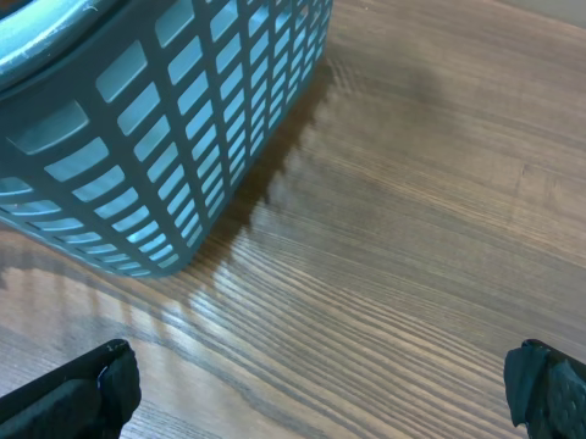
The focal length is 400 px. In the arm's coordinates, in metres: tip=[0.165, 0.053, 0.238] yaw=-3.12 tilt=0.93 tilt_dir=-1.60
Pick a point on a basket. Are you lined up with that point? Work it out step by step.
Basket: at (109, 121)
Spot straight below the gripper: (307, 403)
Offset right in the picture: about -0.090 m
Offset up in the picture: about 0.099 m
Picture right, in the arm's axes = (cos(yaw), sin(yaw)) = (cos(-3.12), sin(-3.12)) = (-1.000, -0.022)
Picture up, in the arm's axes = (-sin(yaw), cos(yaw)) = (0.022, -1.000)
Move = offset right * picture right + offset up * picture up = -0.090 * (-1.000, -0.022) + 0.099 * (0.022, -1.000) = (0.092, -0.097) m
Target = tip + move = (0.165, 0.053) + (0.092, -0.097) = (0.257, -0.044) m
Distance to move = sqrt(0.092^2 + (-0.097)^2) = 0.134 m
Lined up (within 0.02 m)? 0.134 >= 0.02, so no
